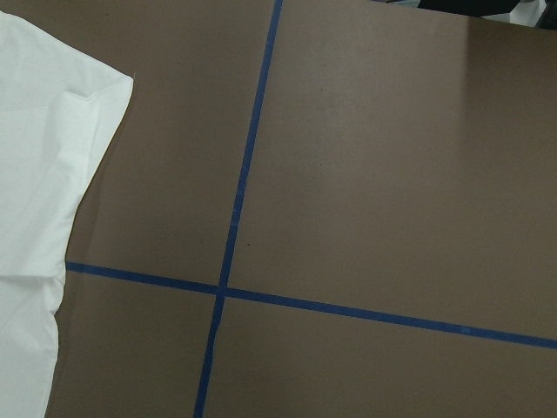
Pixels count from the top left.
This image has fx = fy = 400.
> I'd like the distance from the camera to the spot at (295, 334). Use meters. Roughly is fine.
0.45 m
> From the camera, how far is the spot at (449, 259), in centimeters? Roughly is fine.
47 cm
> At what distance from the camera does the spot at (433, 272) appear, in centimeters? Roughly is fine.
47 cm
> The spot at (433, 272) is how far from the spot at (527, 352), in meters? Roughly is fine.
0.13 m
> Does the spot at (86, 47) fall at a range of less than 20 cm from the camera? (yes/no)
no
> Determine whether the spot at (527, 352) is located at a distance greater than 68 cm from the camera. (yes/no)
no
